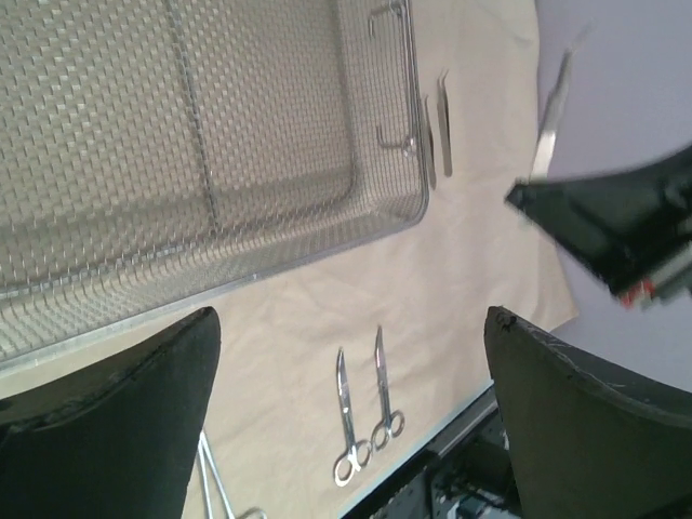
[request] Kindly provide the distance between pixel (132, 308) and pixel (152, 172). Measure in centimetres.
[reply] 9.6 cm
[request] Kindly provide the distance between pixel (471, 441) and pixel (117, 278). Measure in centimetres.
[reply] 51.0 cm
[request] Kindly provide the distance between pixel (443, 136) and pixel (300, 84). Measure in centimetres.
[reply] 21.5 cm
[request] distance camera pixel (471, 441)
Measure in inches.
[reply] 24.3 in
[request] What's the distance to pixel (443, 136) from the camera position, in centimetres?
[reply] 53.3 cm
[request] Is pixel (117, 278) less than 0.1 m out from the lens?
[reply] No
